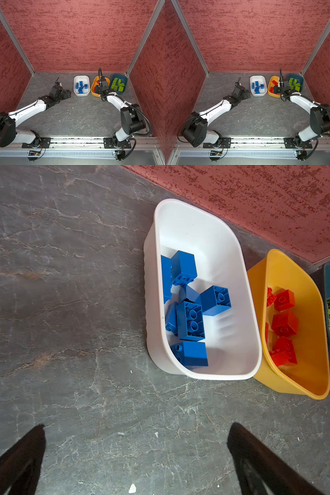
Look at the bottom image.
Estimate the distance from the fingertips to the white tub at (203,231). ~13.1 inches
